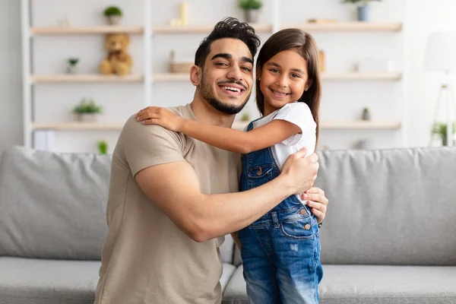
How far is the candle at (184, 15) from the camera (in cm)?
573.0
